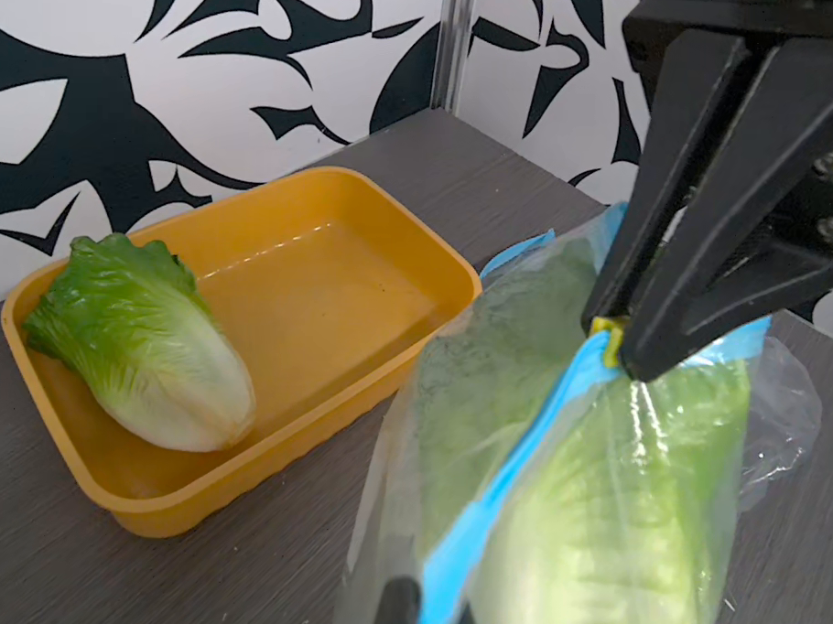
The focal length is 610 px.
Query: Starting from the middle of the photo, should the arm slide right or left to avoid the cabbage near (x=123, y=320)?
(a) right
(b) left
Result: (a)
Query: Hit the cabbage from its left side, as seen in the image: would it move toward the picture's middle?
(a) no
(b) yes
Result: (b)
